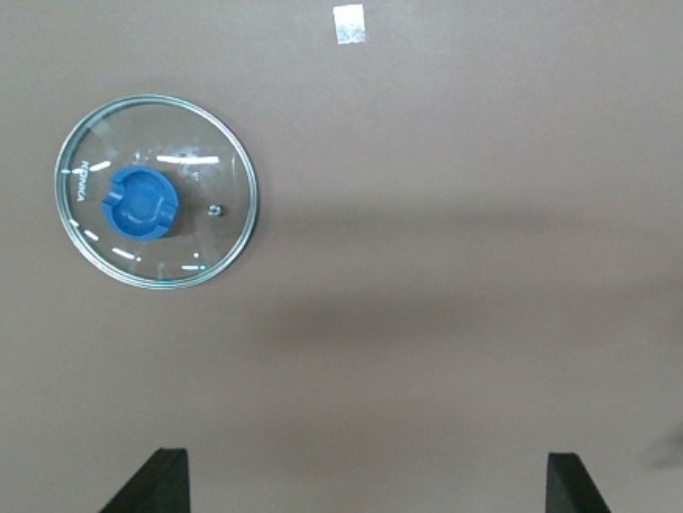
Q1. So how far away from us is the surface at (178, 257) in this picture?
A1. 578 mm

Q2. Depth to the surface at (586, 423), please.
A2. 607 mm

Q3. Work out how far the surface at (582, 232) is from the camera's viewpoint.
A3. 553 mm

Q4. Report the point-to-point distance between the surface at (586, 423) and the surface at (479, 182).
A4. 279 mm

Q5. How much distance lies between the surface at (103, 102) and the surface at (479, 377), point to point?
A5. 430 mm

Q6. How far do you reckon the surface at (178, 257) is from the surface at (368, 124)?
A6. 213 mm

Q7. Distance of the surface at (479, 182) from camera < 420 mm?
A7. Nope

